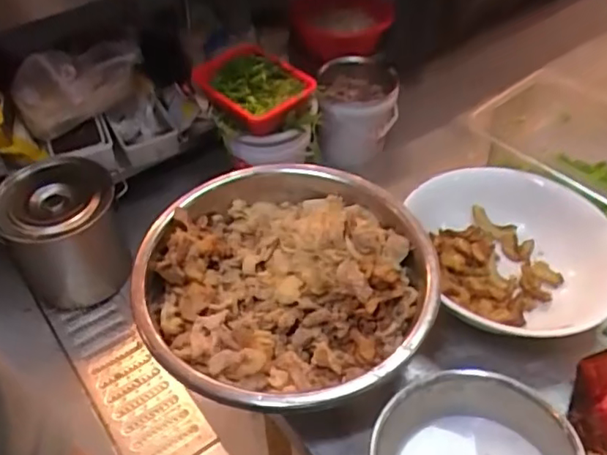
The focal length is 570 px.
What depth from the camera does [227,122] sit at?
1.419 m

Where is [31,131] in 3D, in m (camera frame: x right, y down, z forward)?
(-0.667, -0.236, 1.367)

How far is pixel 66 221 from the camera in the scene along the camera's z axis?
1.304 meters

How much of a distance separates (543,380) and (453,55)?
4.041 ft

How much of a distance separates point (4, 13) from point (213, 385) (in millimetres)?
795

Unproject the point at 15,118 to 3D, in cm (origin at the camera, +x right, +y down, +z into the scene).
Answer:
(-69.8, -26.5, 134.8)

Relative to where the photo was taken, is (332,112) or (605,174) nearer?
(605,174)

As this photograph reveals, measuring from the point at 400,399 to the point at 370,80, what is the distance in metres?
1.165

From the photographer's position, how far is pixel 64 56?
4.078ft

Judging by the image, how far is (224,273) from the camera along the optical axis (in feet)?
1.811

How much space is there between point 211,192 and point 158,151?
3.301 feet

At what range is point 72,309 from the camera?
1452mm

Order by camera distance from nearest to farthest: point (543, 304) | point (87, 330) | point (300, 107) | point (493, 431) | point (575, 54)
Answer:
point (493, 431) → point (543, 304) → point (300, 107) → point (87, 330) → point (575, 54)

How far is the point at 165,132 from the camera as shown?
151.6cm

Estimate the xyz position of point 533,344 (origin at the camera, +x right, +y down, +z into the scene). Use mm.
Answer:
(216, 110, 547)

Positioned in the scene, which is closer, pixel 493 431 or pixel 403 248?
pixel 493 431

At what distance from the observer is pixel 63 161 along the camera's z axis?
1.374 metres

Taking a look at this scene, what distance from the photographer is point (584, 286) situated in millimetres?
555

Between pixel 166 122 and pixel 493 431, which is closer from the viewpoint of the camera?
pixel 493 431

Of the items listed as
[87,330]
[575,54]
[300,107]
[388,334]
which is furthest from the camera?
[575,54]

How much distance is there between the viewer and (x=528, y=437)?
0.437 metres

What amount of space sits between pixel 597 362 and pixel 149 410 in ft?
3.569

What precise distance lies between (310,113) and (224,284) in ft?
2.980
